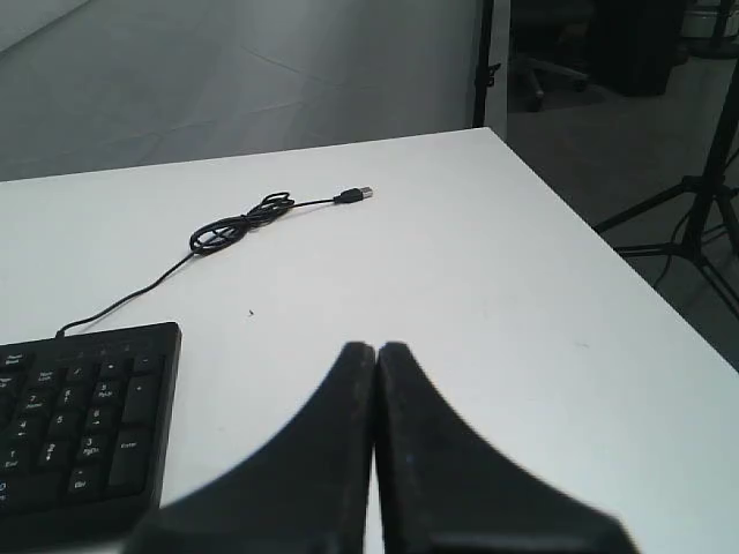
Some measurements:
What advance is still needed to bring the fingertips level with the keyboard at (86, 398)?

About 17.0 cm

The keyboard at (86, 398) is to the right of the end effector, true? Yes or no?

No

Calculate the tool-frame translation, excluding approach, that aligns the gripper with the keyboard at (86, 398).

15.5 cm to the left, 11.2 cm down

